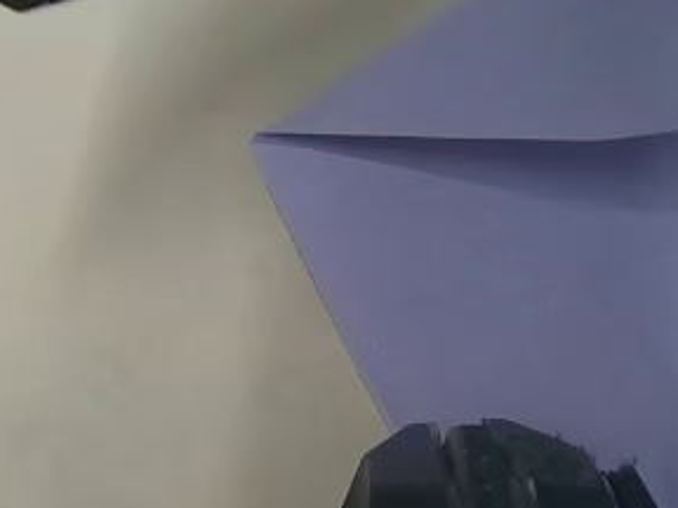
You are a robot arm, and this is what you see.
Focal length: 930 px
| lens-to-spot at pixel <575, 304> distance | 98 millimetres. |
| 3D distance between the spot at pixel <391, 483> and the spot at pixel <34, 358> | 64 millimetres. |
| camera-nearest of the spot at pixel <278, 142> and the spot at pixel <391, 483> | The spot at pixel <391, 483>. |
